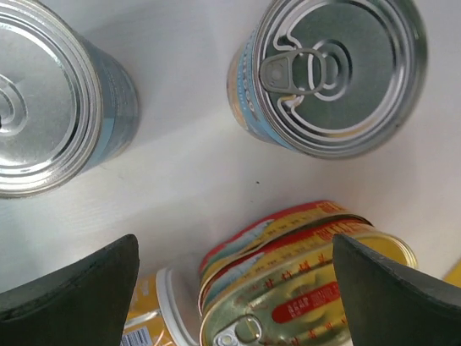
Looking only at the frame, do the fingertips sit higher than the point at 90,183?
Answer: No
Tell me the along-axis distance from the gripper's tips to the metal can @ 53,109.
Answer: 0.042 meters
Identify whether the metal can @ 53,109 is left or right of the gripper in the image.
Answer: Left
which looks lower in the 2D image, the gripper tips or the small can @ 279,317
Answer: The small can @ 279,317
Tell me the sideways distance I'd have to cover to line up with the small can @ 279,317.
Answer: Right: 0.028 meters
